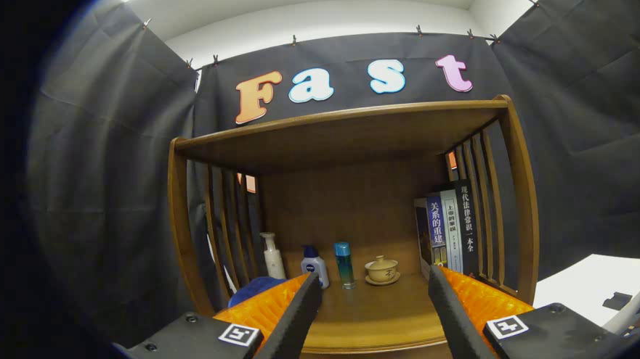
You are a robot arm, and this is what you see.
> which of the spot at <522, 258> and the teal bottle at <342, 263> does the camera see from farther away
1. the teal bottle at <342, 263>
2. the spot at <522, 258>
1. the teal bottle at <342, 263>
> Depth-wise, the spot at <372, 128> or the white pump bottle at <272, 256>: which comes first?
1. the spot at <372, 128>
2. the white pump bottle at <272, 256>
1. the spot at <372, 128>
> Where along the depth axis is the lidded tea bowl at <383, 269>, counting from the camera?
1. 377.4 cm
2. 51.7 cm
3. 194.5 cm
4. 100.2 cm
2. 51.7 cm
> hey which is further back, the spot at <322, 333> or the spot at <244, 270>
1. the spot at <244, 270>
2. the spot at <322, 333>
1. the spot at <244, 270>
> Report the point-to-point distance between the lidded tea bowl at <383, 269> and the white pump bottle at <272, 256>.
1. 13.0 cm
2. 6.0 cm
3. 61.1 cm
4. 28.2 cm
4. 28.2 cm
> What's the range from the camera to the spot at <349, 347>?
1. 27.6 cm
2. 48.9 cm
1. 27.6 cm
